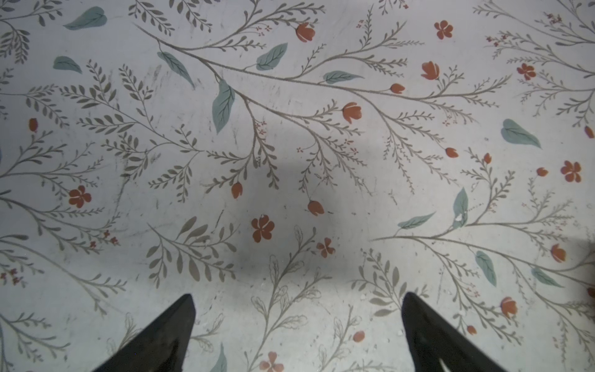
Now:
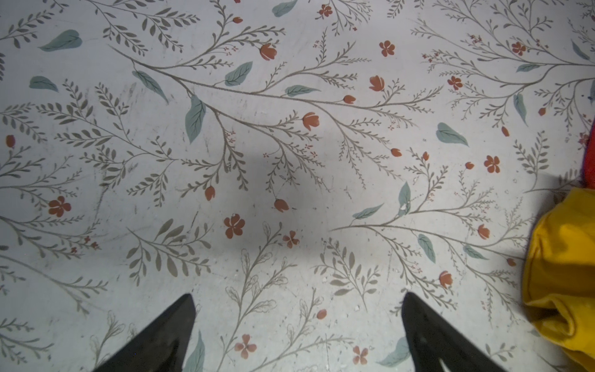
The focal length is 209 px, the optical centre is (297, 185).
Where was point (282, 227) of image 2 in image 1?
[316, 233]
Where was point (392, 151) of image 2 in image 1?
[447, 150]
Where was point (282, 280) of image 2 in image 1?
[314, 294]
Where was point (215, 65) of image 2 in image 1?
[246, 47]
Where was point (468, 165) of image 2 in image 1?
[540, 171]
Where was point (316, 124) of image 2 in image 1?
[358, 116]
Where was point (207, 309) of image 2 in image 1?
[231, 320]
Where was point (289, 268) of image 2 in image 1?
[323, 280]
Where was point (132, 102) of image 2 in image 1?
[157, 86]
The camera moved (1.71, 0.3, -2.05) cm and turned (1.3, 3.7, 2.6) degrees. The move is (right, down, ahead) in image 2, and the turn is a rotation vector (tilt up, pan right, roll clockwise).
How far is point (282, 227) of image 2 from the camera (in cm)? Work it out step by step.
Same point in image 1: (316, 233)
Lens distortion: small
Without the rotation = (316, 233) rotated by (-1.3, -3.7, -2.6) degrees = (305, 237)
Parallax in x = 305 - 282 = 23 px
Pixels from centre = 305 - 297 = 8 px
Depth = (focal length * move right - pixels from centre * move ahead) / parallax = (209 * 1.71 - 8 * (-2.05)) / 23 = (357.39 - (-16.4)) / 23 = 373.79 / 23 = 16.3 cm
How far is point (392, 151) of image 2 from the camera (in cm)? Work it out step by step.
Same point in image 1: (447, 150)
Lens distortion: small
Without the rotation = (447, 150) rotated by (-1.3, -3.7, -2.6) degrees = (425, 150)
Parallax in x = 425 - 392 = 33 px
Pixels from centre = 425 - 297 = 128 px
Depth = (focal length * move right - pixels from centre * move ahead) / parallax = (209 * 1.71 - 128 * (-2.05)) / 33 = (357.39 - (-262.4)) / 33 = 619.79 / 33 = 18.8 cm
